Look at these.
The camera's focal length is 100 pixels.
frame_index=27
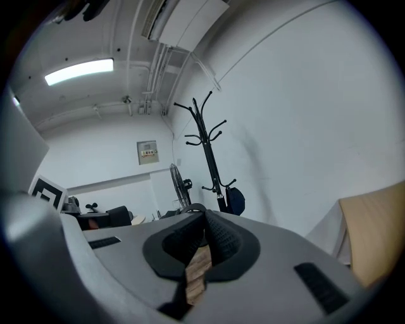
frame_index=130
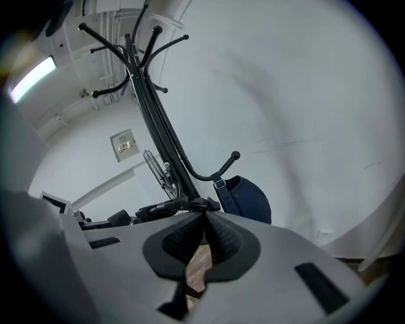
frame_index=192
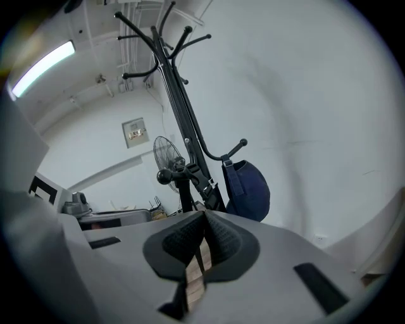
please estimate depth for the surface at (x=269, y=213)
0.57 meters
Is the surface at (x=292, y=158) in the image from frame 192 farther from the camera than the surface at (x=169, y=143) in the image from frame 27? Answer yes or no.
no
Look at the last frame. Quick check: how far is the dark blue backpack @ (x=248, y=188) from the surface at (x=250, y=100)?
0.49 meters
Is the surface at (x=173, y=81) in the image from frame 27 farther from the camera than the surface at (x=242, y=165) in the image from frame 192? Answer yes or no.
yes
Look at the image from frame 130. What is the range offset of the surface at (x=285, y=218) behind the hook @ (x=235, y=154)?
0.24 meters
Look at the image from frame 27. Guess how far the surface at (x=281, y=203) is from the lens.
0.64 meters
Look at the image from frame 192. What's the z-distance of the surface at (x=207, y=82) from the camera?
0.64 meters
